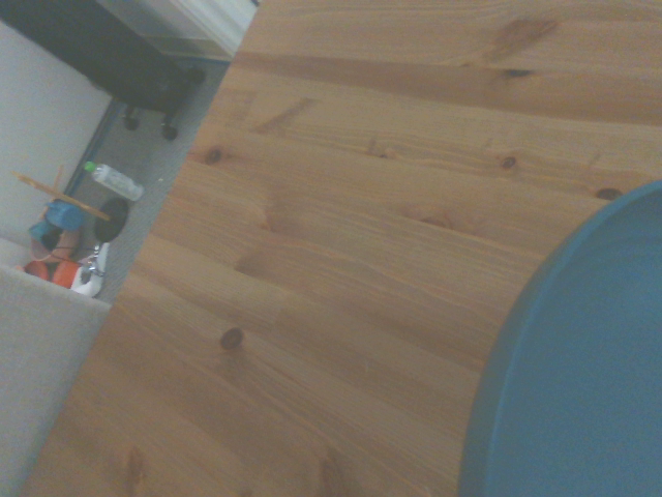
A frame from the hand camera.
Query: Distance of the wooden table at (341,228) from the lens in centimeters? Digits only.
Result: 53.8
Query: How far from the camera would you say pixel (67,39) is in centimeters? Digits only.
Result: 185.8
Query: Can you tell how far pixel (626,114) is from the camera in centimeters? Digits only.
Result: 43.5
